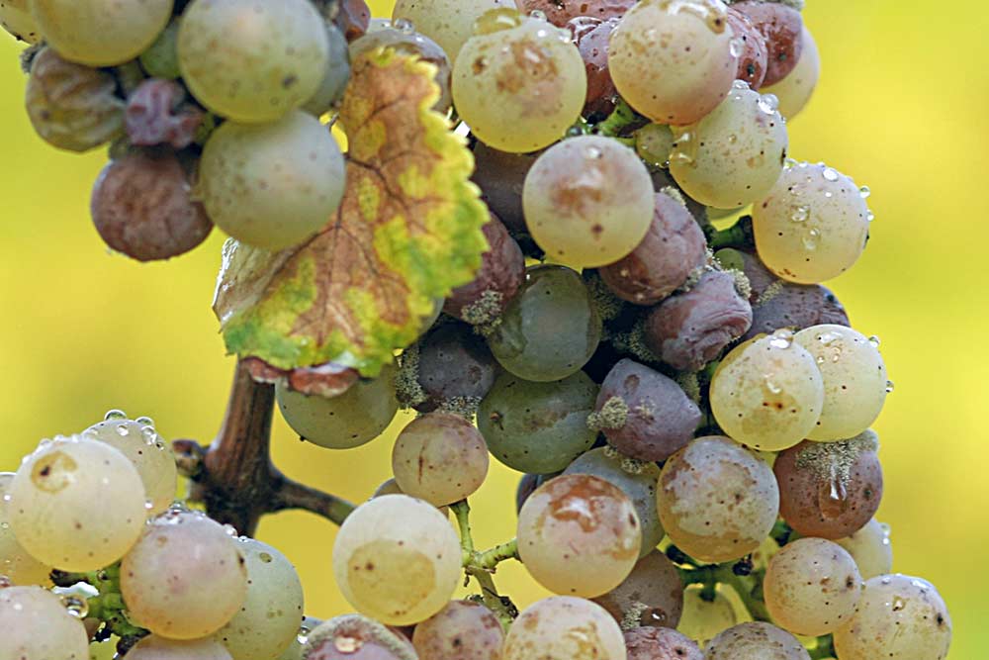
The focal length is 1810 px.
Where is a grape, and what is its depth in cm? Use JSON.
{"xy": [271, 180], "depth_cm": 19.1}
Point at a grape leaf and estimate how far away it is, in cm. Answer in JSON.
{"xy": [365, 236], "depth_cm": 20.5}
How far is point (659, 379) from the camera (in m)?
0.222
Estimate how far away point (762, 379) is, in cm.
21.8
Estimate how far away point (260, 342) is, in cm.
20.6
